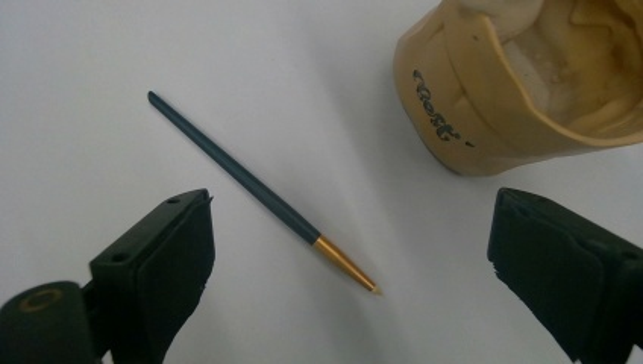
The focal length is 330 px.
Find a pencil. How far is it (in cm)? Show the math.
Location: (260, 191)
Edges: (149, 94), (375, 291)
Apparent size = √((375 − 149)² + (291 − 94)²) = 300 px
Actual size ≈ 14.8 cm
Distance = focal length × actual size / apparent size = 330 × 14.8 / 300 = 16.3 cm
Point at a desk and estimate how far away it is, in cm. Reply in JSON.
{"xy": [93, 84], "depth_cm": 16.6}
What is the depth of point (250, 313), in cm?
16.0
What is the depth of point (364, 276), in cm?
15.6
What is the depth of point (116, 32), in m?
0.17
